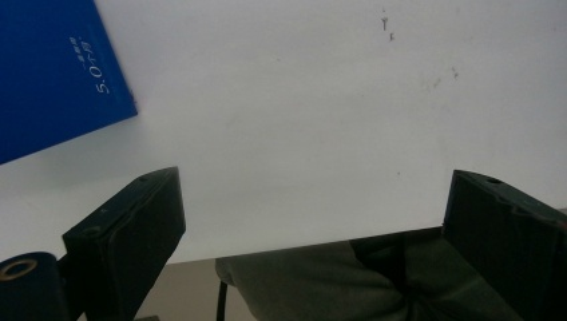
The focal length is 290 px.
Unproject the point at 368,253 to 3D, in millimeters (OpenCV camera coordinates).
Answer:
(131, 143, 447)

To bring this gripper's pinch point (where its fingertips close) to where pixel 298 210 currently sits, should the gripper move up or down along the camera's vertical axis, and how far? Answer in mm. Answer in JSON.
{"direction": "down", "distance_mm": 33}

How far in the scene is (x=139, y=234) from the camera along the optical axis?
0.070 m

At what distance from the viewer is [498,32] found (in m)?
0.188

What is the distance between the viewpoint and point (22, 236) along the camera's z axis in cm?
25.5

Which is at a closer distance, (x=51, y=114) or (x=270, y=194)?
(x=51, y=114)

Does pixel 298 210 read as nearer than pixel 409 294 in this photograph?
Yes

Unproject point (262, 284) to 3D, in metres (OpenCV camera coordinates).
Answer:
(-0.025, 0.149, 0.349)

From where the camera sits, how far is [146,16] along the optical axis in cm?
19.2

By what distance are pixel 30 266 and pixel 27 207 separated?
254mm

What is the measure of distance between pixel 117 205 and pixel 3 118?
3.52 inches

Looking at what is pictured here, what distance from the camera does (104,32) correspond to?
0.630 feet

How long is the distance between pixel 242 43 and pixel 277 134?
67 millimetres

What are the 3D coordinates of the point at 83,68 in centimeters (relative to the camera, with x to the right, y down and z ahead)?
(-11.5, -5.3, 16.6)

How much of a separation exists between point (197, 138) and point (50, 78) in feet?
0.311

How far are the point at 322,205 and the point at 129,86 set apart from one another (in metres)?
0.171

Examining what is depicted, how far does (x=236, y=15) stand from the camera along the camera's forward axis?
7.47 inches

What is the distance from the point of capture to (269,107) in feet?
0.688

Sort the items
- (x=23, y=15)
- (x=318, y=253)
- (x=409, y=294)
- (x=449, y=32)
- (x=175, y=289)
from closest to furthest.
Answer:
1. (x=23, y=15)
2. (x=449, y=32)
3. (x=318, y=253)
4. (x=409, y=294)
5. (x=175, y=289)

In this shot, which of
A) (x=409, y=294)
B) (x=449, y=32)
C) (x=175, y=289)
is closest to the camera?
(x=449, y=32)

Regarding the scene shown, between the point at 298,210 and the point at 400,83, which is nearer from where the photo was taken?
the point at 400,83

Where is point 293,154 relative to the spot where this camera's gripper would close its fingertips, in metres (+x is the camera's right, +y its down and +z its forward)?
(-0.002, -0.012, 0.108)

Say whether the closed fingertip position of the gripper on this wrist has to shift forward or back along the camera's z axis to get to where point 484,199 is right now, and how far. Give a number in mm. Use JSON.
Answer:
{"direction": "back", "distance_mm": 37}

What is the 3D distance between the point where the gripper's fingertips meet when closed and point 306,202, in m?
0.124

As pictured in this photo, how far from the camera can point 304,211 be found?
23.8 centimetres

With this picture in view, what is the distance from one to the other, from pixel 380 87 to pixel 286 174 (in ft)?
0.306

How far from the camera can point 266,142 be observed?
219 millimetres
